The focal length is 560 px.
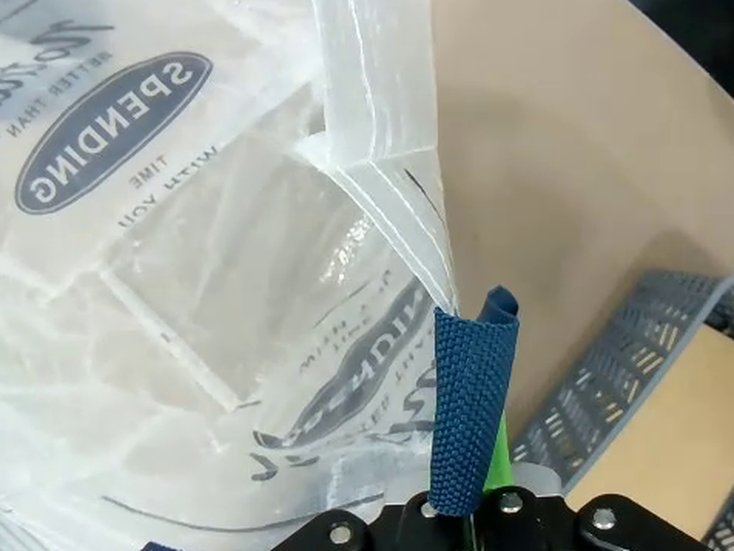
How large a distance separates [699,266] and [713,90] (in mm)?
134

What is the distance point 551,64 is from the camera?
35.5cm

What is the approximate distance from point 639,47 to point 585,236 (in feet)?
0.482

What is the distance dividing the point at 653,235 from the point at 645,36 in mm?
147

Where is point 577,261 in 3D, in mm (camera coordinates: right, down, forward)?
(147, -11, 372)

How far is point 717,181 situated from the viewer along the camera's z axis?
0.353m

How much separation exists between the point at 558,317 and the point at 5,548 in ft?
2.673

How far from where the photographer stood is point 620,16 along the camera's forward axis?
1.130 ft

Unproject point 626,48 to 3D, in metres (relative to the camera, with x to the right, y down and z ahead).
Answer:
(0.182, -0.165, 0.348)

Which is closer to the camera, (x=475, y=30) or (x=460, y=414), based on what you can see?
(x=460, y=414)

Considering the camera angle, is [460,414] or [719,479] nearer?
[460,414]

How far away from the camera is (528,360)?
0.384 m

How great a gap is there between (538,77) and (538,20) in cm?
4.3

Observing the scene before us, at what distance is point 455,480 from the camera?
10.2 cm

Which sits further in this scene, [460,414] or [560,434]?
[560,434]

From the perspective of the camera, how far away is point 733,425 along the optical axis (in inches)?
14.14

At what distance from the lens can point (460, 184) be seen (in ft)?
1.217

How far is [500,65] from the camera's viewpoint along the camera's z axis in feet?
1.179

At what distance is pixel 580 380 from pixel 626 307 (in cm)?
6.1

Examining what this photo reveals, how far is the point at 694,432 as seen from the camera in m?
0.363

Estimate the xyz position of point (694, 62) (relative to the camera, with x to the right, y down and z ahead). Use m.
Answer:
(0.238, -0.162, 0.343)
